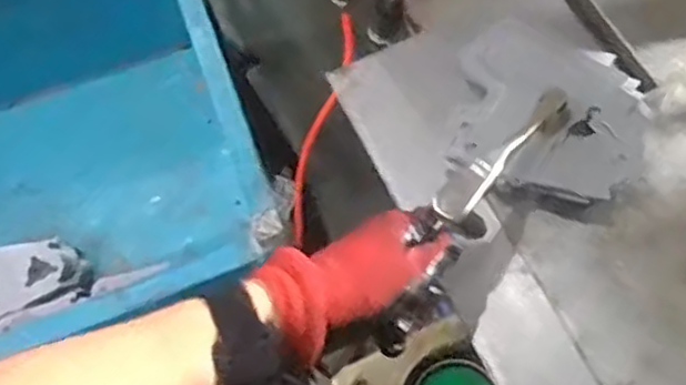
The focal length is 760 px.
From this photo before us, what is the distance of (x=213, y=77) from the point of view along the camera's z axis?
1.38 metres

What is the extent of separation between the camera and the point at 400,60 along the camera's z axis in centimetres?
65.6

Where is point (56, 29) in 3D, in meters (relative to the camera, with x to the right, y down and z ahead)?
(-0.565, -0.332, 1.617)

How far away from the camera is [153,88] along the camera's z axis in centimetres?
164.5

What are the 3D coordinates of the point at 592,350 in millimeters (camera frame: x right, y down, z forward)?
(177, 112, 532)

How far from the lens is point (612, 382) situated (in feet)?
1.71

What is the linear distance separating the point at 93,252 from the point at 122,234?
6.8 centimetres

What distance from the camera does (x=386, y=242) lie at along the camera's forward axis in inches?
18.48

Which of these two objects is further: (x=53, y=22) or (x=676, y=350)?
(x=53, y=22)

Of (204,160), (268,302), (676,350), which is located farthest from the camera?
(204,160)

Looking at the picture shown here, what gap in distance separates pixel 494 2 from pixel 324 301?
0.34 m

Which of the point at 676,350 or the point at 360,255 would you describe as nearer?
the point at 360,255

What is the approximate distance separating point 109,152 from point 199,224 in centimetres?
33.9

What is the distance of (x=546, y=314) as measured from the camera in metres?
0.55

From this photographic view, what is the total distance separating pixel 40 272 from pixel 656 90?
117.9cm

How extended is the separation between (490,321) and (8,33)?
4.481ft

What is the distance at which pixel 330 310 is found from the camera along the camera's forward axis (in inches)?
17.45

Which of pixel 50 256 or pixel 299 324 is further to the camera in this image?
pixel 50 256

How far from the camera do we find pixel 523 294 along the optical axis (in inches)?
21.81

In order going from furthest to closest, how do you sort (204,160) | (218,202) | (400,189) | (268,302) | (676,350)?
(204,160)
(218,202)
(400,189)
(676,350)
(268,302)

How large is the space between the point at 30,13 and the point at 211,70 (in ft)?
1.50

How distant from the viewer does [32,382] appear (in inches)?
15.66

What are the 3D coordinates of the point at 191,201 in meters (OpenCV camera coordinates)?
(-0.273, 0.013, 1.490)
